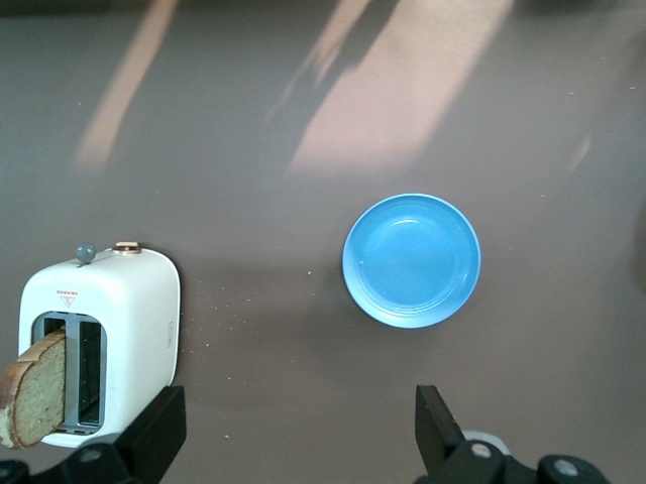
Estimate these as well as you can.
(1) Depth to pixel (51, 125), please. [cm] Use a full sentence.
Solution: Measured from the camera, pixel (51, 125) is 57.9 centimeters away.
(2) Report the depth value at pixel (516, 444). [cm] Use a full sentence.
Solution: The camera is separated from pixel (516, 444) by 62.4 centimeters.
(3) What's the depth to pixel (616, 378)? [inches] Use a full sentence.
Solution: Looking through the camera, pixel (616, 378) is about 23.9 inches away.
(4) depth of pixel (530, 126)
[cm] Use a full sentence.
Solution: From the lens, pixel (530, 126) is about 56.5 centimeters away.
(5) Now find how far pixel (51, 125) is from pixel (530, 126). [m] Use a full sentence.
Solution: The vector from pixel (530, 126) to pixel (51, 125) has a length of 0.707 meters.
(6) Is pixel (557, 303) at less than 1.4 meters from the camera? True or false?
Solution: true
